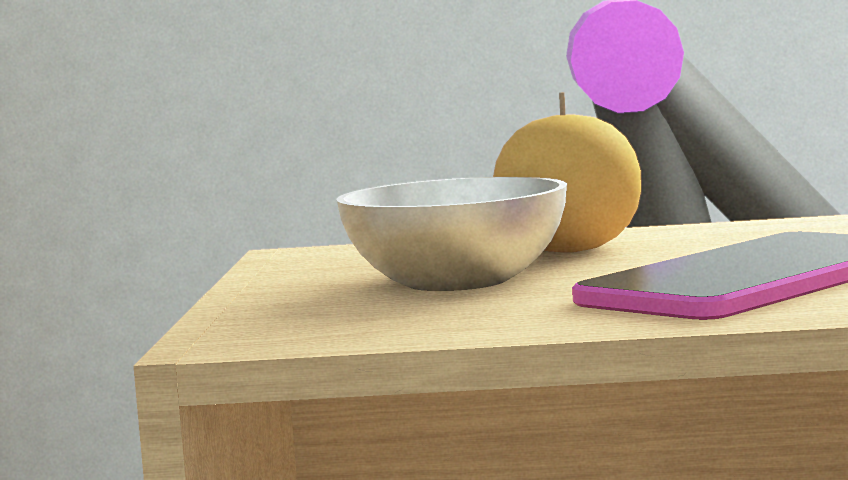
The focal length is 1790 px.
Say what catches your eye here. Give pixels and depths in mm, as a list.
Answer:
- phone (724, 278): 656 mm

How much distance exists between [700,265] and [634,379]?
0.101m

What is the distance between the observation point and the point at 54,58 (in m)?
4.151

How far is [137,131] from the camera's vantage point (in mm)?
4065

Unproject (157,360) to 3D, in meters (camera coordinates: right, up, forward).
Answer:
(-0.091, -0.041, 0.615)

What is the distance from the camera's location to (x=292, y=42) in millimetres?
3822

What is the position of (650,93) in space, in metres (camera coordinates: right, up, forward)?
(0.160, 0.104, 1.268)

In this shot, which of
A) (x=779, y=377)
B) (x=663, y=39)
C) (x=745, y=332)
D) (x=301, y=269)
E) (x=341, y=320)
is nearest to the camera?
(x=745, y=332)

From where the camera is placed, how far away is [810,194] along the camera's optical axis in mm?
1304

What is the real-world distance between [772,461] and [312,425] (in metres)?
0.225

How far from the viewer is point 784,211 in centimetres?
129.4

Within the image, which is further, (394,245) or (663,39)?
(663,39)

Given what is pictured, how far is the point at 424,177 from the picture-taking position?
371.4 cm

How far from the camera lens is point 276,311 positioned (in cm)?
69.8

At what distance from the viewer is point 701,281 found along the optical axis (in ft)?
2.141

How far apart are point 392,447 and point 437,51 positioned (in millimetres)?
2817

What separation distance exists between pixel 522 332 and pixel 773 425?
0.285 meters

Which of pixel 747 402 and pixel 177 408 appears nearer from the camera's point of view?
pixel 177 408
